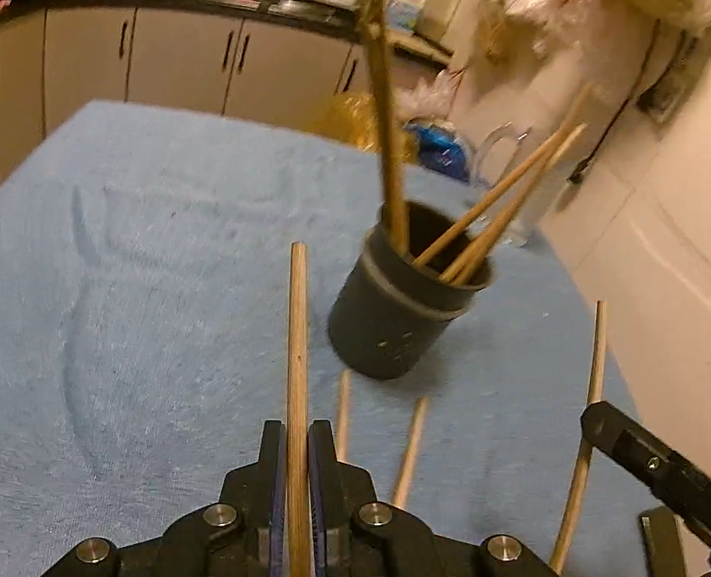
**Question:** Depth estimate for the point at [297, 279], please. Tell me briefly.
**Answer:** Relative to the camera, the point at [297, 279] sits at a depth of 15.9 centimeters.

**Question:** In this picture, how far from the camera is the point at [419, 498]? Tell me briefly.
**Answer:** The point at [419, 498] is at a depth of 23.0 centimeters.

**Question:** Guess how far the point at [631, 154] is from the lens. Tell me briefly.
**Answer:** Measured from the camera, the point at [631, 154] is 58.5 centimeters away.

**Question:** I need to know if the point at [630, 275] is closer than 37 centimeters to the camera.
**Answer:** No

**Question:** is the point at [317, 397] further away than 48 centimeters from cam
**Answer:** No

